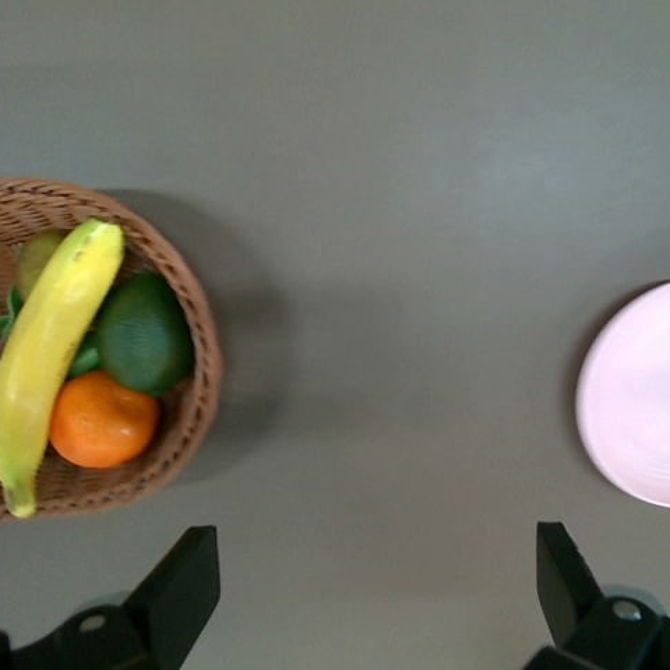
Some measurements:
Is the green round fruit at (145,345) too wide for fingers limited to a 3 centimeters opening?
Yes

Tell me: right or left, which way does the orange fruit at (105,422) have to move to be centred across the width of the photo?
right

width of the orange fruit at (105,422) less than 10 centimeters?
Yes

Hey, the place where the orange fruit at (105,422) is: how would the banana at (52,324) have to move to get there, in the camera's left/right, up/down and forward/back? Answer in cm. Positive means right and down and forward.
[+2.0, +7.0, +2.9]

